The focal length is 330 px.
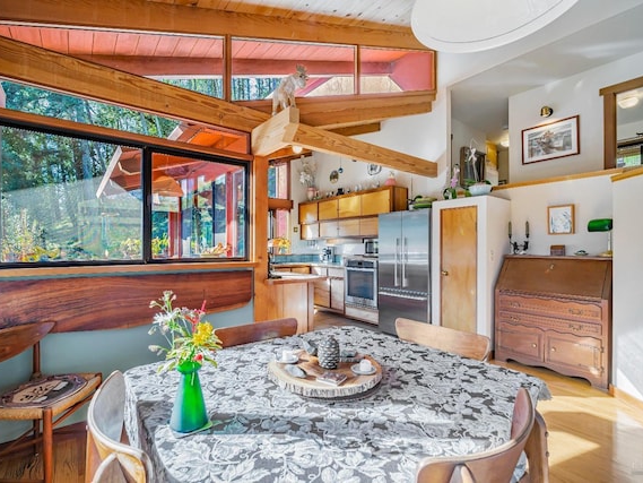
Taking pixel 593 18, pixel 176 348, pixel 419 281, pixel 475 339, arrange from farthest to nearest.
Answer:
pixel 419 281
pixel 593 18
pixel 475 339
pixel 176 348

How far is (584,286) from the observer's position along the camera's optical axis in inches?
125

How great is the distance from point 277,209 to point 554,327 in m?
4.92

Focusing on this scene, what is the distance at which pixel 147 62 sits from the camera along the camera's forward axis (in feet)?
8.21

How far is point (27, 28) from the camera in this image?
205 cm

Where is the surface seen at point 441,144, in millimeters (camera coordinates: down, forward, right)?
(-1344, 4628, 1648)

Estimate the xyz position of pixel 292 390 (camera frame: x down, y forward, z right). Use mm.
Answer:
(515, 1136, -103)

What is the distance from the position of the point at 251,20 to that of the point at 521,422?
3440 millimetres

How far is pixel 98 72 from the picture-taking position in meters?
2.21

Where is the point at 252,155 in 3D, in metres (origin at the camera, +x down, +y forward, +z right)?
(-0.79, 3.03, -0.64)

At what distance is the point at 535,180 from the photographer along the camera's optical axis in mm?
4172

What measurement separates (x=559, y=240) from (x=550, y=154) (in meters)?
1.23

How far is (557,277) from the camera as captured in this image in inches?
133

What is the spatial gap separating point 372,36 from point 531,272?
317 centimetres

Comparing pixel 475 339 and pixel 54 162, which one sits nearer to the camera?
pixel 475 339

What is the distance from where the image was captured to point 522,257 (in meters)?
3.79

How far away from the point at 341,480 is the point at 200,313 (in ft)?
1.93

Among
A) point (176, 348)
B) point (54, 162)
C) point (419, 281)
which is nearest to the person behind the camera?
point (176, 348)

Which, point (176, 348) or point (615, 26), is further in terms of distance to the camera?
point (615, 26)

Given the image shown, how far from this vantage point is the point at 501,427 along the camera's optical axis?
0.95m

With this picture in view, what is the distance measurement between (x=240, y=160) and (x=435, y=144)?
2.98m

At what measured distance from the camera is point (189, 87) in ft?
8.63

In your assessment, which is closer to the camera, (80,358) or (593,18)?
(80,358)
